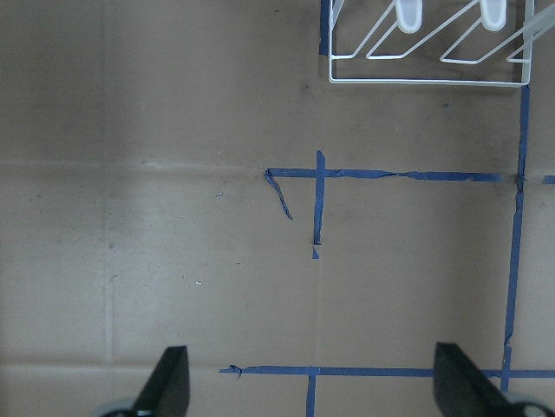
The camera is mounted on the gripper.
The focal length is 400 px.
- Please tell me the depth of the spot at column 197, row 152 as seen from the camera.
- around 46.8 centimeters
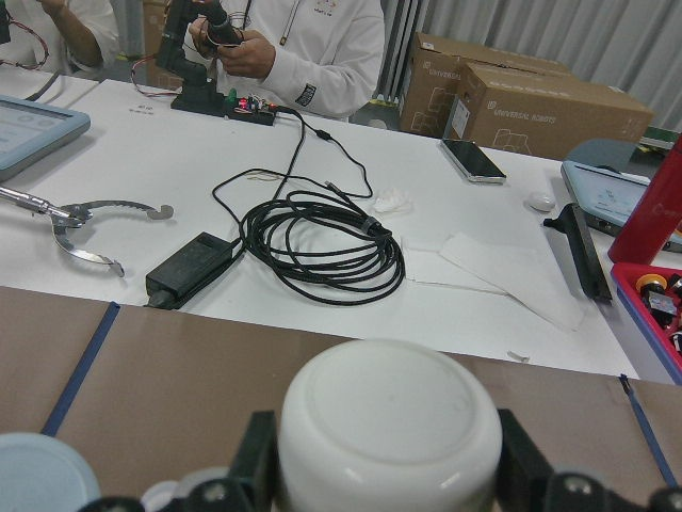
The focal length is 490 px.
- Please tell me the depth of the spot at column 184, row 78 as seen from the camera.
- around 93.7 centimeters
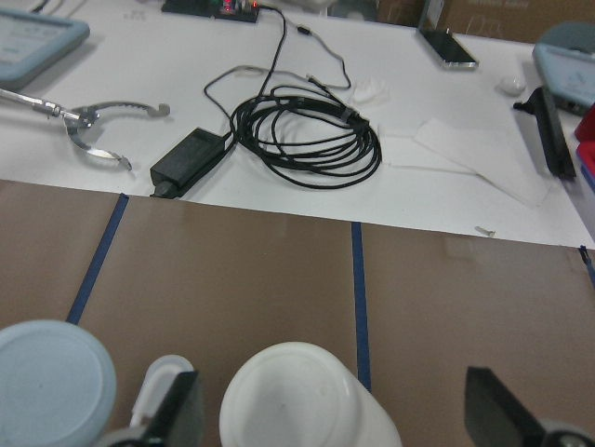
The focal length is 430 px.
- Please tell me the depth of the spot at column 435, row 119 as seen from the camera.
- around 67.3 centimeters
